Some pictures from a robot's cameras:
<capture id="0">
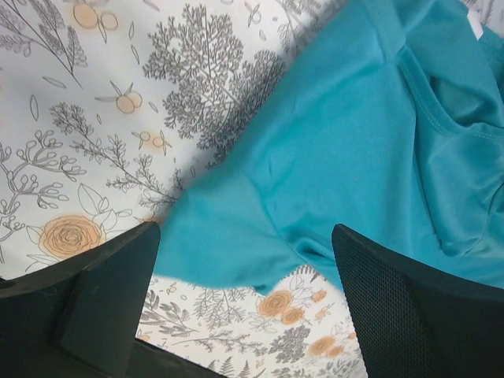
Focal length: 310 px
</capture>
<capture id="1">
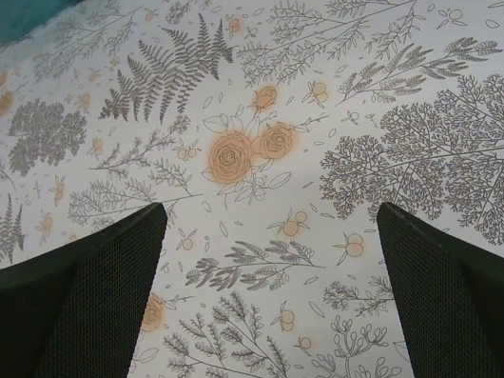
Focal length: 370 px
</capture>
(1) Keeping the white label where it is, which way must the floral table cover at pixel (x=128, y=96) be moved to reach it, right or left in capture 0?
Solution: right
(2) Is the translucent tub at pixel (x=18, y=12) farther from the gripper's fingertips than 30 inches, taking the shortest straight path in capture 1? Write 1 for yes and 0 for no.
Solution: 0
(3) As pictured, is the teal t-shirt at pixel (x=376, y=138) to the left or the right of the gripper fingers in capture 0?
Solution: right
